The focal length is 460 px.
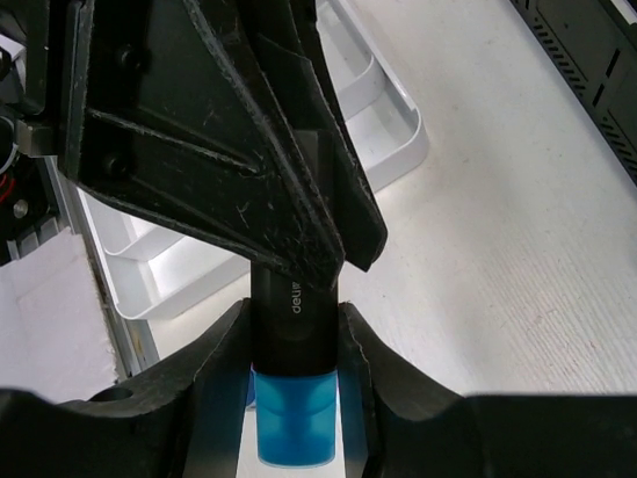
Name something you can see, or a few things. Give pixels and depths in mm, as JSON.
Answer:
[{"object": "blue highlighter", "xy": [292, 424], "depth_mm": 136}]

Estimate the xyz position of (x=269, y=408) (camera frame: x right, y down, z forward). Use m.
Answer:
(-0.015, 0.052, 0.137)

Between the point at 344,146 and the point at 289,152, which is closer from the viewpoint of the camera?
the point at 289,152

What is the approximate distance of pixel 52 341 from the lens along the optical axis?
42.8cm

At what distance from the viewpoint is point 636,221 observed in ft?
0.905

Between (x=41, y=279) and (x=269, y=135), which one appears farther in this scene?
(x=41, y=279)

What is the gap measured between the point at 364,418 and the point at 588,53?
0.270 m

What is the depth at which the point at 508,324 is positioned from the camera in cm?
29.0

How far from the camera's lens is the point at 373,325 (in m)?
0.322

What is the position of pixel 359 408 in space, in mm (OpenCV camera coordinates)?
(7, 31, 81)

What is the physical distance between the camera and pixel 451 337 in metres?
0.301

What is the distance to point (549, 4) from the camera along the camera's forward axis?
0.903 ft

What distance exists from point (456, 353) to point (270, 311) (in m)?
0.204

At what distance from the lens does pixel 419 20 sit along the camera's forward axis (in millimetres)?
353

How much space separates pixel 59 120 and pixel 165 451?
10.7 cm

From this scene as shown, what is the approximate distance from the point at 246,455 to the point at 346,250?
0.857 ft

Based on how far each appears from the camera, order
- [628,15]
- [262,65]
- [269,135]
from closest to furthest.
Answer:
[269,135], [262,65], [628,15]

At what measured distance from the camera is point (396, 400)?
2.78 inches
